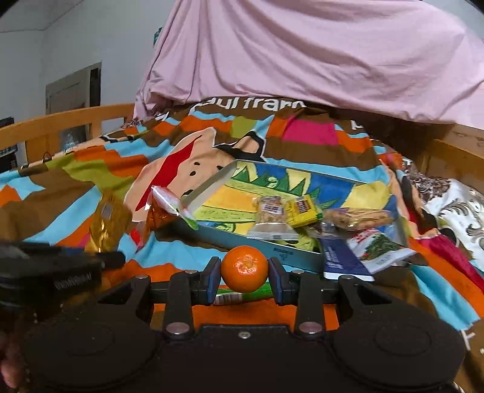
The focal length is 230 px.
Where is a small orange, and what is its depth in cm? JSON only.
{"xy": [244, 269], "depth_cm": 12.9}
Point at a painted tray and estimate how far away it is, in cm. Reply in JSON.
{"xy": [212, 184], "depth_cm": 44.6}
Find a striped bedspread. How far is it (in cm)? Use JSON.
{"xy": [76, 169], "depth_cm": 36.4}
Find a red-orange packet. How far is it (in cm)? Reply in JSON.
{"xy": [163, 212], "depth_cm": 29.2}
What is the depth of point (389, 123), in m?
0.742
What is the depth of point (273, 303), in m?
0.223
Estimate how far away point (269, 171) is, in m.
0.496
